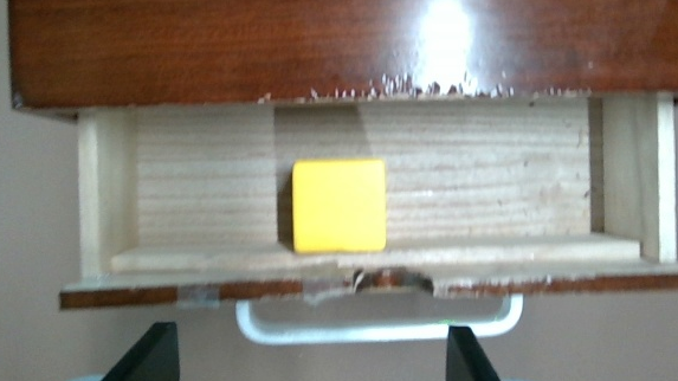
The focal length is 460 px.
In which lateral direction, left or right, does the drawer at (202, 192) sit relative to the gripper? Left
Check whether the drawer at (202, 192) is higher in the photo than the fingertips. Yes
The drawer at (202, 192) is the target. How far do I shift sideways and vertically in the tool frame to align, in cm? Left by 7.8 cm, then up by 3.1 cm
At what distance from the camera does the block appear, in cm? 24.6 cm
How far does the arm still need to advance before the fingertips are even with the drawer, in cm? 12.7 cm
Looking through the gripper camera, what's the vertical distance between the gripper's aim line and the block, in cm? Up by 3.1 cm
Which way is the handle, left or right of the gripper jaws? Right
